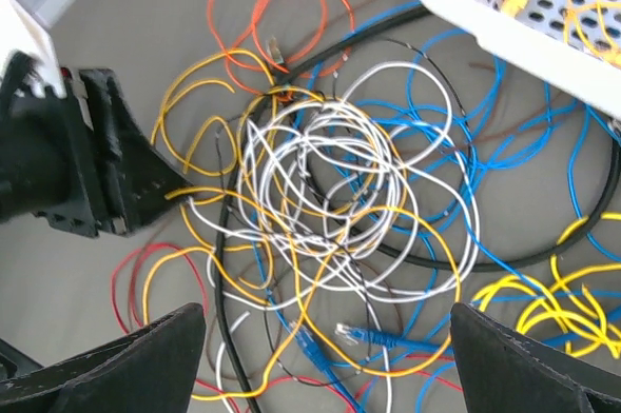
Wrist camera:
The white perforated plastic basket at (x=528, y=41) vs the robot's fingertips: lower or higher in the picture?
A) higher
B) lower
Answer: A
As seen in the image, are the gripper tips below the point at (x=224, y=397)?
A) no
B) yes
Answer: A
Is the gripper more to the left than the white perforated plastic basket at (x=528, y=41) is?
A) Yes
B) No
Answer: A
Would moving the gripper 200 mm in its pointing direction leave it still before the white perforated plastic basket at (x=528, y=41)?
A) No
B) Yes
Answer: A
